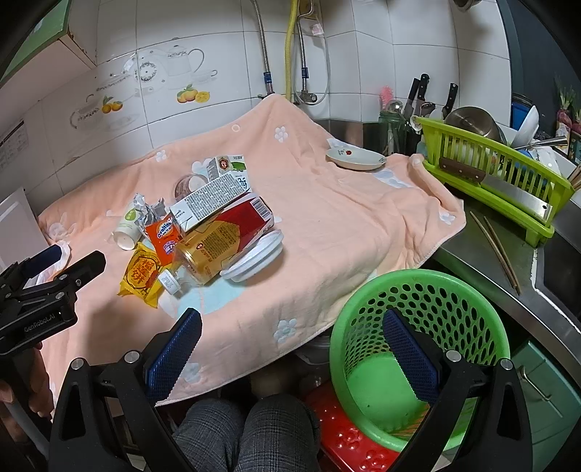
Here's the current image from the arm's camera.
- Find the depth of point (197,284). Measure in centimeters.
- 28.4 cm
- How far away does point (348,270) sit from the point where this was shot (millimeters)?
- 303 mm
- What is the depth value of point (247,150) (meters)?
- 0.597 m
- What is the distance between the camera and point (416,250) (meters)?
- 0.334 m
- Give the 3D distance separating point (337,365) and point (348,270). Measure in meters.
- 0.134 m
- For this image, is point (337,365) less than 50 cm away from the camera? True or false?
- true
